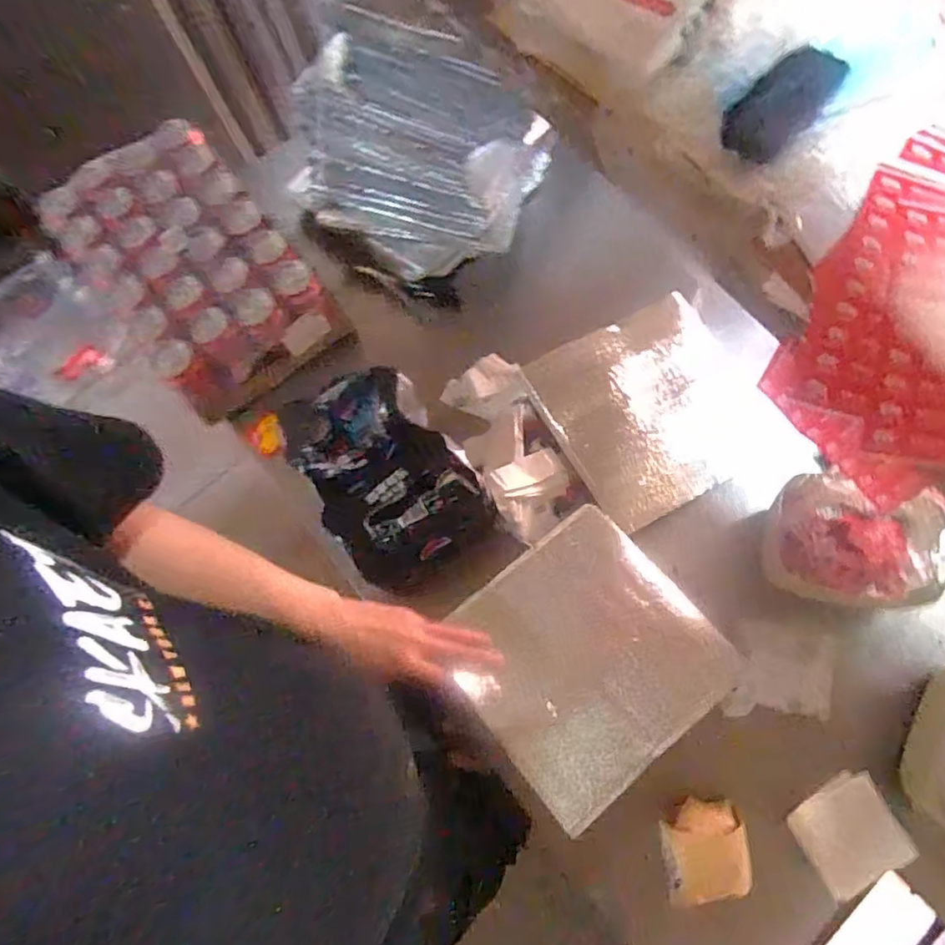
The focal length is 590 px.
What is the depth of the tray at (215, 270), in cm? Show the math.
Edges: (101, 154), (282, 382)
Physical size ≈ 42.4 cm
Apparent size = √((282 − 101)² + (382 − 154)²) = 291 px
Depth = focal length × physical size ÷ apparent size = 590 × 42.4 ÷ 291 = 86.0 cm
